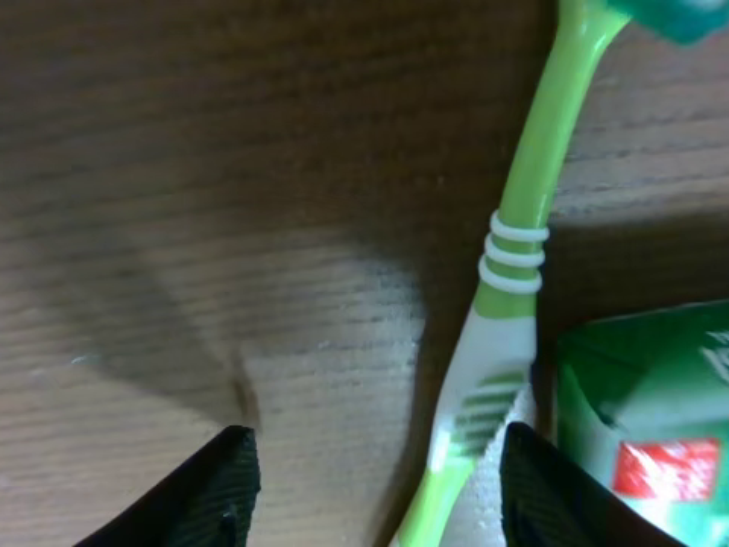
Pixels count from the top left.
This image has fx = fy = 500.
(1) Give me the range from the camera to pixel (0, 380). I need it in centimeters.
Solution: From where the picture was taken, pixel (0, 380) is about 8.9 cm away.
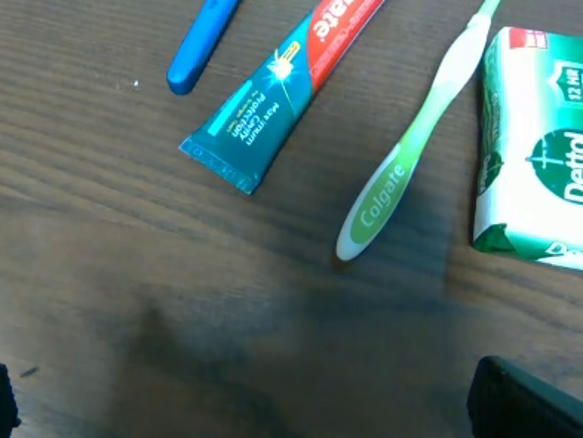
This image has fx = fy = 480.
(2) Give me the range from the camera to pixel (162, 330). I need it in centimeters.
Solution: From where the picture was taken, pixel (162, 330) is about 16.4 cm away.
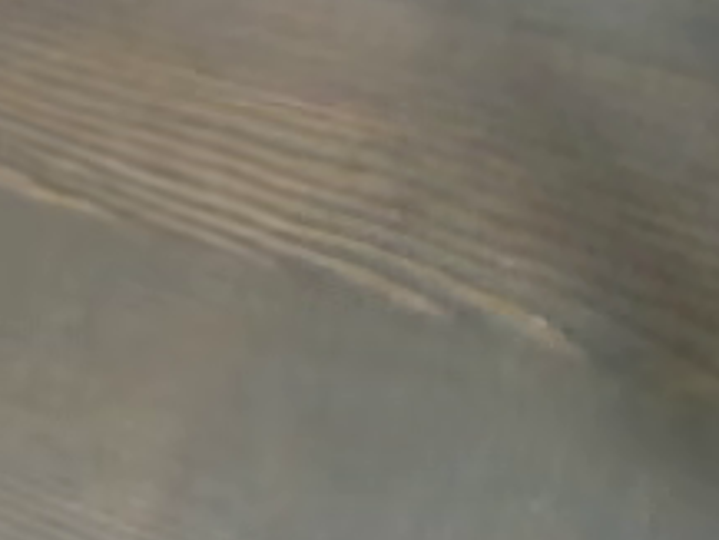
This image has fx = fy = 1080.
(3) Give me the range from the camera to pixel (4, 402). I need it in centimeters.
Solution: From where the picture was taken, pixel (4, 402) is about 47.3 cm away.
